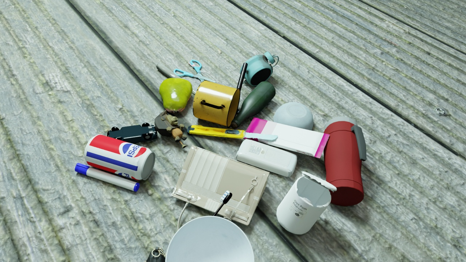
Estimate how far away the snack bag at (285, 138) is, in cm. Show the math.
Edge pixels: (248, 126), (325, 146)
Actual size: about 18.9 cm
Apparent size = sqrt((325 - 248)^2 + (146 - 126)^2) = 80 px
Focal length: about 330 px
Depth = focal length * actual size / apparent size = 330 * 18.9 / 80 = 78.0 cm
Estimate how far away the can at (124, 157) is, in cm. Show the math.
Edge pixels: (85, 147), (153, 167)
Actual size: about 15.1 cm
Apparent size = sqrt((153 - 85)^2 + (167 - 147)^2) = 71 px
Depth = focal length * actual size / apparent size = 330 * 15.1 / 71 = 70.2 cm
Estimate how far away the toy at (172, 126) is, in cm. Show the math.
Edge pixels: (155, 117), (187, 137)
Actual size: about 8.8 cm
Apparent size = sqrt((187 - 155)^2 + (137 - 117)^2) = 38 px
Depth = focal length * actual size / apparent size = 330 * 8.8 / 38 = 76.4 cm
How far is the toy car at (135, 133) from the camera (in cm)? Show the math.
Edge pixels: (106, 135), (155, 129)
Actual size: about 11.5 cm
Apparent size = sqrt((155 - 106)^2 + (135 - 129)^2) = 49 px
Depth = focal length * actual size / apparent size = 330 * 11.5 / 49 = 77.4 cm
